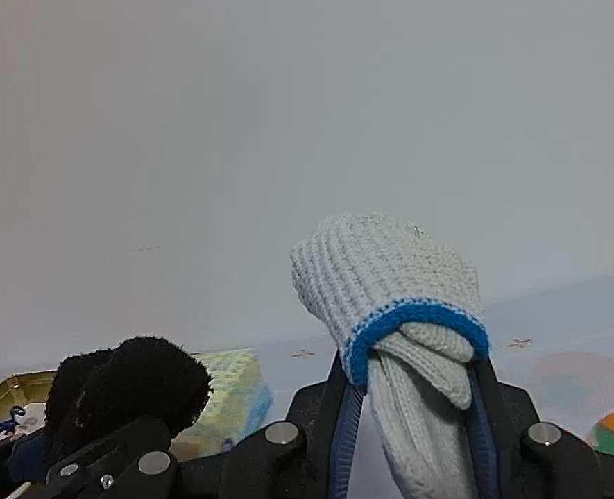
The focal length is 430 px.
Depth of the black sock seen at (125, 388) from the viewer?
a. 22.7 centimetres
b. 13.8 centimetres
b
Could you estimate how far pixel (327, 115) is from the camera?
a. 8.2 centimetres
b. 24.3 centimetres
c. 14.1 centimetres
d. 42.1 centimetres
d
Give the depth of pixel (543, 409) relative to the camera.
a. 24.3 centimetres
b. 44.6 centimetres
a
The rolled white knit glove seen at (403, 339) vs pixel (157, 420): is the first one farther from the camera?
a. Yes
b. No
b
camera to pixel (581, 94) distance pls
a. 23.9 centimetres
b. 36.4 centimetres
b
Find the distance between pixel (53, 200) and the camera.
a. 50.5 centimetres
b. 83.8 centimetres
a
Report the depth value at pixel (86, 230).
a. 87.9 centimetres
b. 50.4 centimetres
b
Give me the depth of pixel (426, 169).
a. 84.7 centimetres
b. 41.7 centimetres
b
